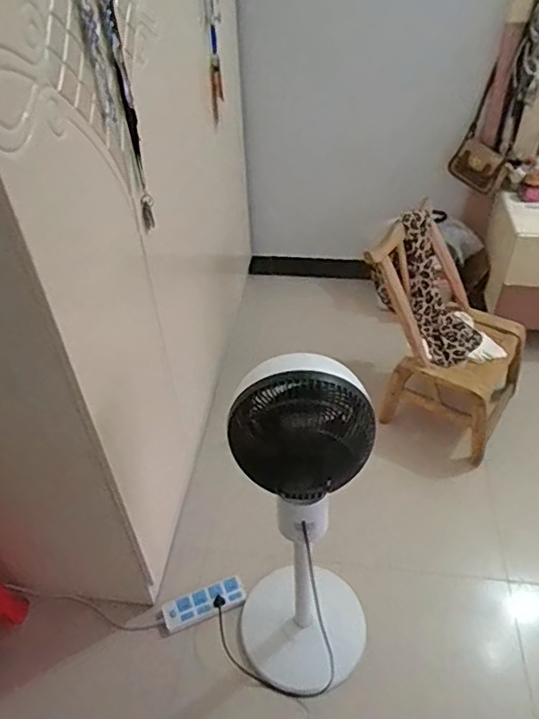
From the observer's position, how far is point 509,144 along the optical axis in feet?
6.029

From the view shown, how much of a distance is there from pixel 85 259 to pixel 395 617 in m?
1.209

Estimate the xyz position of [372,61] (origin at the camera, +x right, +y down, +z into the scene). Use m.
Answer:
(0.389, -1.126, 2.112)

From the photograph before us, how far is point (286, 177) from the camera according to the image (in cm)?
223.2

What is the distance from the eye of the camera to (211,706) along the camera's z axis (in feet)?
4.013

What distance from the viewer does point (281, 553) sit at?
1.433 m

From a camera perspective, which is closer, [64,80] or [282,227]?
[64,80]

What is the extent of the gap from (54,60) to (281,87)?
1492mm

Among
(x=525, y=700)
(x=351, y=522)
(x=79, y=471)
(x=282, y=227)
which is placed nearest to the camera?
(x=79, y=471)

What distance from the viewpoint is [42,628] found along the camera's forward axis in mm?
1286

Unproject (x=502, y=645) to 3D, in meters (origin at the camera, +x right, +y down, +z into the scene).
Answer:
(0.582, 0.716, 1.398)

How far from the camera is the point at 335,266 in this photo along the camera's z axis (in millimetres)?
2392

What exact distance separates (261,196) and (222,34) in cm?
70.5

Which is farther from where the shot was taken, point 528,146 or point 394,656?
point 528,146

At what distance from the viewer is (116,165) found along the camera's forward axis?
3.187 feet

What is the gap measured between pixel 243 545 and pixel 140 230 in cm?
82.9

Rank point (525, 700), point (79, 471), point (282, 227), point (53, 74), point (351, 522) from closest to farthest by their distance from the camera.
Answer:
point (53, 74)
point (79, 471)
point (525, 700)
point (351, 522)
point (282, 227)

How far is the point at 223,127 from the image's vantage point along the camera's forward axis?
1681 mm

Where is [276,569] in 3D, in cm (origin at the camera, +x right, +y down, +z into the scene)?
(1.7, 53.1, 141.6)

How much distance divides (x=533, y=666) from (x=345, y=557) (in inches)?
20.83

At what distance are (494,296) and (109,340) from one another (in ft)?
4.403

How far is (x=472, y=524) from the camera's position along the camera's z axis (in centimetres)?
151.8

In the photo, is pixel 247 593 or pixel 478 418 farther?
pixel 478 418
